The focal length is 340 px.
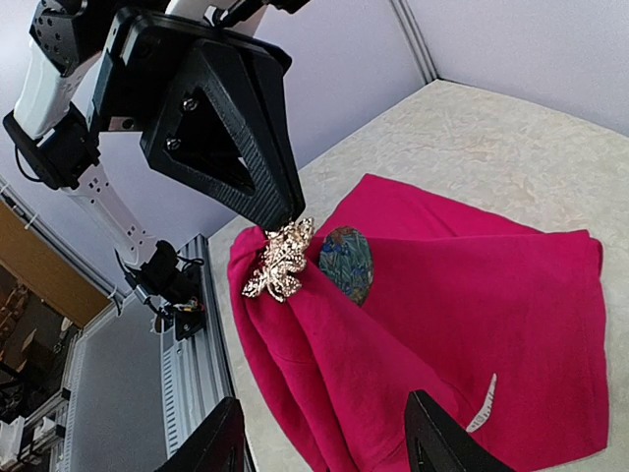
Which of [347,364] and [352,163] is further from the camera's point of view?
[352,163]

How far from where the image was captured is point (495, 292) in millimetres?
323

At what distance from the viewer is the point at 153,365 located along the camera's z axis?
54.3 cm

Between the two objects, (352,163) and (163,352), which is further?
(352,163)

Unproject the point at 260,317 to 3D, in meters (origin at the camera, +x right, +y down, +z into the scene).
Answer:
(-0.022, 0.032, 0.129)

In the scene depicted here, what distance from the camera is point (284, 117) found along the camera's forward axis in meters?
0.133

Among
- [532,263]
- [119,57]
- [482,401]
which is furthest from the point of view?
[532,263]

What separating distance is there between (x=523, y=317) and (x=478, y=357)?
0.065 metres

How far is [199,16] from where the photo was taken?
12.5 cm

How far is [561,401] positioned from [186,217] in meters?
0.808

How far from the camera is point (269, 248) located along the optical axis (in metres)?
0.125

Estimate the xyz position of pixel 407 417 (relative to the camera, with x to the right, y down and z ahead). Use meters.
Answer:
(0.028, 0.057, 0.092)

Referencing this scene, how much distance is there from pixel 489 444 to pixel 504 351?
93mm

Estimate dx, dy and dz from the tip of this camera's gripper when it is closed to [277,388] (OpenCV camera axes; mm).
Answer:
(-19, 16, 46)

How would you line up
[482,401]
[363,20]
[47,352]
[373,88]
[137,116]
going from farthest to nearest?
[47,352] → [373,88] → [363,20] → [482,401] → [137,116]

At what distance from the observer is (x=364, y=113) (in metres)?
0.804

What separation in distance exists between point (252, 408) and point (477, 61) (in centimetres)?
78.0

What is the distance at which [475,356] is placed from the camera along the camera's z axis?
0.949ft

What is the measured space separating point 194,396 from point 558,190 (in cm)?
60.6

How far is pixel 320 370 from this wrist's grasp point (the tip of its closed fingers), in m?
0.034

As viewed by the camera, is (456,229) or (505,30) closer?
(456,229)

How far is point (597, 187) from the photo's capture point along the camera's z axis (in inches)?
13.36

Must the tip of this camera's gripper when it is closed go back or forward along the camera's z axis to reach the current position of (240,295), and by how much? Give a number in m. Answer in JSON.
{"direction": "forward", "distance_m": 0.037}

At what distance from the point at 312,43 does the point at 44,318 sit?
14.501ft

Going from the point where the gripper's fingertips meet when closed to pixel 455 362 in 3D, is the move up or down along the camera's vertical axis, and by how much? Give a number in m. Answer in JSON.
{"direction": "down", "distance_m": 0.070}

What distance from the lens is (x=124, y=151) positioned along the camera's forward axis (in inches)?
25.49

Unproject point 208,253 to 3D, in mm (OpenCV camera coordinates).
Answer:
(-245, 37, 734)
